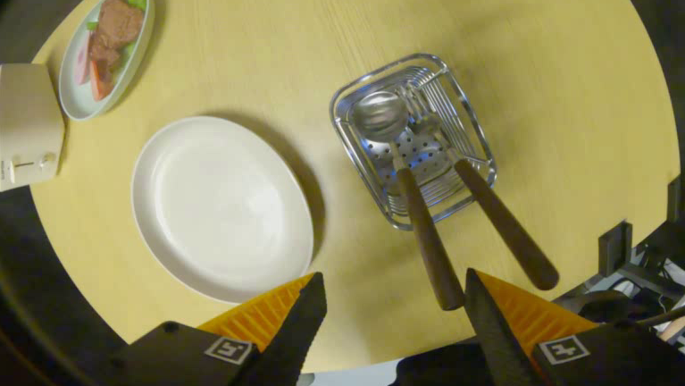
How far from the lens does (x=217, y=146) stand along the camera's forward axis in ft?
0.877

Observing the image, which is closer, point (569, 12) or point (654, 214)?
point (569, 12)

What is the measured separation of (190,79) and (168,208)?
15.9cm

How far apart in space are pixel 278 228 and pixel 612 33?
0.480 m

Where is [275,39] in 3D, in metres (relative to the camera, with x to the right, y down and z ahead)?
(-0.075, -0.168, 0.248)

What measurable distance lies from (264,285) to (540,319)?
26.2cm

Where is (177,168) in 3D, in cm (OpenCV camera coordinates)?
(-17.8, -2.4, 27.7)

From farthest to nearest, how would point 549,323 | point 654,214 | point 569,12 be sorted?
point 654,214 > point 569,12 > point 549,323

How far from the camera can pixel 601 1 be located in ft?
0.587

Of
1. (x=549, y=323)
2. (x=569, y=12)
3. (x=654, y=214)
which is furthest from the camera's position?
(x=654, y=214)

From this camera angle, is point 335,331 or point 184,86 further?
point 335,331

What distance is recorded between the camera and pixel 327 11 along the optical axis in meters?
0.237

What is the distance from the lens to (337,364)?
326mm

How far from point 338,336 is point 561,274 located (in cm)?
28.3

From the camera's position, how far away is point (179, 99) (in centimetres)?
27.0

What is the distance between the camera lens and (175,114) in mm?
274

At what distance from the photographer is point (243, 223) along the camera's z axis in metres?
0.287

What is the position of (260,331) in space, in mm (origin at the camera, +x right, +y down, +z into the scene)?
(-34, 61, 99)

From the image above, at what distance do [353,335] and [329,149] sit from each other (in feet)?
0.797

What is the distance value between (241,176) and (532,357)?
27.1 cm

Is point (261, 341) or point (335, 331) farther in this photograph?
point (335, 331)

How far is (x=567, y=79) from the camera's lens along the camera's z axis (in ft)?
0.719

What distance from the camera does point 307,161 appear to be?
271 millimetres
